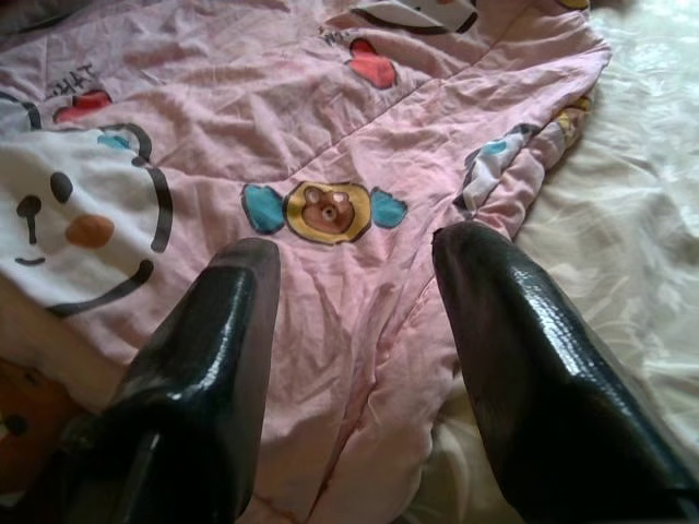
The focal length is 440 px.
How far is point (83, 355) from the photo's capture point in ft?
0.906

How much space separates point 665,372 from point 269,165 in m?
0.318

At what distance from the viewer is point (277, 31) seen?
0.585m

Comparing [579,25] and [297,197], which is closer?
[297,197]

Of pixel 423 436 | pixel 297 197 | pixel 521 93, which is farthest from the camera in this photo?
pixel 521 93

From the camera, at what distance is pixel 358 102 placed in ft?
1.422

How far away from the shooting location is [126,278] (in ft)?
0.956

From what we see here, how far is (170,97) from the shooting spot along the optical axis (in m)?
0.387

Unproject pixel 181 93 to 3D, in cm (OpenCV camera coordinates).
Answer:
(-15.0, -14.7, 39.4)

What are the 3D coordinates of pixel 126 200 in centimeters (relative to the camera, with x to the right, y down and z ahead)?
(-15.7, -4.0, 31.0)

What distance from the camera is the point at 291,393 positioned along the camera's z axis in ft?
0.911

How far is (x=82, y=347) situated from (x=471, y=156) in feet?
1.123

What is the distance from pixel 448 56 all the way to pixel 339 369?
41.0 cm

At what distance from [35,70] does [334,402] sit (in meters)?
0.483

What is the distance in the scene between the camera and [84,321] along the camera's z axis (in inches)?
10.89

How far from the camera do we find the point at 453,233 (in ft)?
0.301

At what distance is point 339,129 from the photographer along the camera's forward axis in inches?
16.26

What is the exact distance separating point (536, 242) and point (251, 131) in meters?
0.258

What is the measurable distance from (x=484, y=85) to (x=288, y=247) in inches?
11.81

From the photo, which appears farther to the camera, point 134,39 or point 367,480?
point 134,39

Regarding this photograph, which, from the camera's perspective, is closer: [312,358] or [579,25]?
[312,358]

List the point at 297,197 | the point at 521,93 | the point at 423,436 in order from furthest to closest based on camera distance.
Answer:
the point at 521,93 → the point at 297,197 → the point at 423,436

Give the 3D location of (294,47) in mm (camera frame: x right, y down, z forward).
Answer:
(-56, -221, 462)
